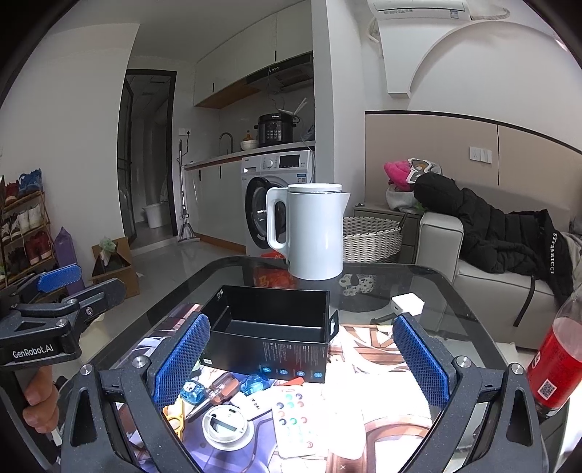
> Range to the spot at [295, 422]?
It's 19 centimetres away.
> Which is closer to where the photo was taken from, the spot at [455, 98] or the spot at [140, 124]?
That's the spot at [455, 98].
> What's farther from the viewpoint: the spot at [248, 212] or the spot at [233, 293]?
Looks like the spot at [248, 212].
